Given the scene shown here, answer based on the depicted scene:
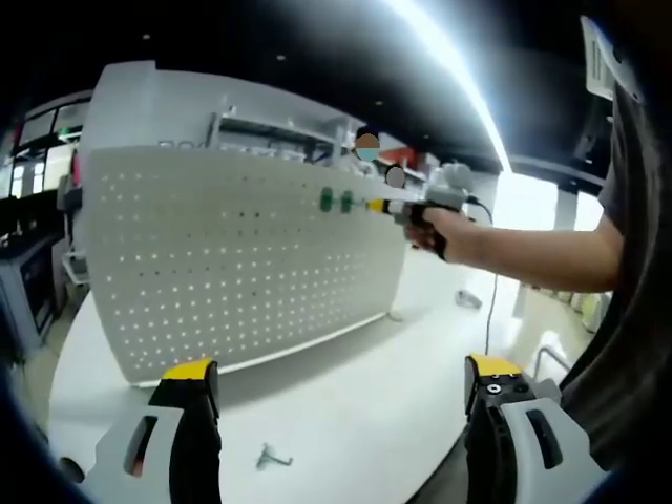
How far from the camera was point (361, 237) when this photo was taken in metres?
0.49

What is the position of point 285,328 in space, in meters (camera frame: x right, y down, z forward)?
(-0.105, 0.138, 0.410)

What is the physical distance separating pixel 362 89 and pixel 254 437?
3538 millimetres

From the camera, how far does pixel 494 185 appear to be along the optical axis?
418.3 centimetres

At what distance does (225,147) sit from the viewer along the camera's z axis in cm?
172.3

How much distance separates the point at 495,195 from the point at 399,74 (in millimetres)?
3700

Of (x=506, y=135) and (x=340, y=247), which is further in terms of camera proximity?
(x=506, y=135)

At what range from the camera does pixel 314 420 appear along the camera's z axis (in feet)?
0.92

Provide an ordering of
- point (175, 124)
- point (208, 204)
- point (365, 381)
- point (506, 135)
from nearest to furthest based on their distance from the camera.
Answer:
point (208, 204) < point (365, 381) < point (175, 124) < point (506, 135)

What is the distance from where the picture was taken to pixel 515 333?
0.58 meters

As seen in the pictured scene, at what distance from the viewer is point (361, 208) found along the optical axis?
0.46 meters

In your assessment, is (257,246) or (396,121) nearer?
(257,246)

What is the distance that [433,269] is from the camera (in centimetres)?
130.2

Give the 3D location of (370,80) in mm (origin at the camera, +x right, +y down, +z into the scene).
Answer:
(416, -2382, 2297)

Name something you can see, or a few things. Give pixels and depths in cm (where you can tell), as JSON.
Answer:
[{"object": "white table", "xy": [357, 410], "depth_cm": 31.1}, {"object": "small metal hook", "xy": [271, 457]}, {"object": "white perforated mounting plate", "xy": [231, 263], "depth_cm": 30.5}]

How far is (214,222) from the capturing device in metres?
0.27

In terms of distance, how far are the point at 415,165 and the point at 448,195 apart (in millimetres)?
4828

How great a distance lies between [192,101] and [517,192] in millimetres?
6210
